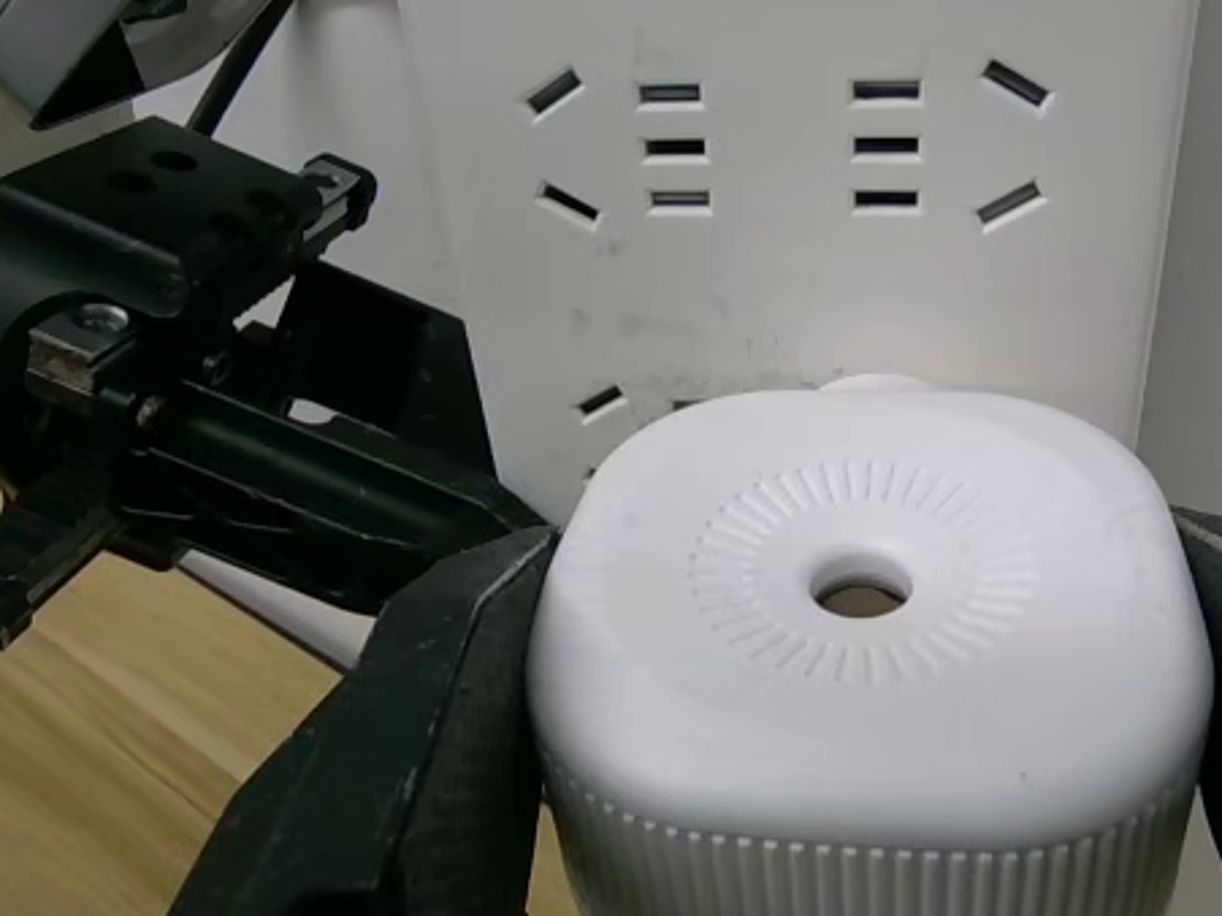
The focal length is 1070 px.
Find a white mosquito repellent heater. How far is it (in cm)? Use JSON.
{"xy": [846, 803], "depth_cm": 7.1}
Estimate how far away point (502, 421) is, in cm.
12.8
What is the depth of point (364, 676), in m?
0.072
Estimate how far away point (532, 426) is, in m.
0.128
